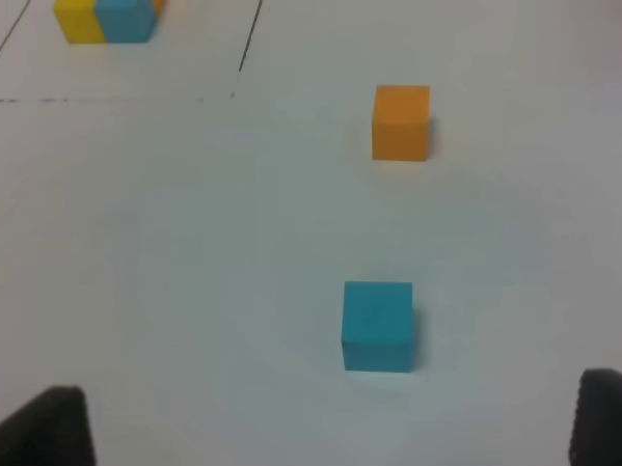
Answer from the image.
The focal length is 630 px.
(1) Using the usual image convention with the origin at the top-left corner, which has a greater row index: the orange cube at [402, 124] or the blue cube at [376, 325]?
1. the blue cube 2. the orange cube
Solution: 1.
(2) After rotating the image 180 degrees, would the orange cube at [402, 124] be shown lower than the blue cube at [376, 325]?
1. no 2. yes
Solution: 2.
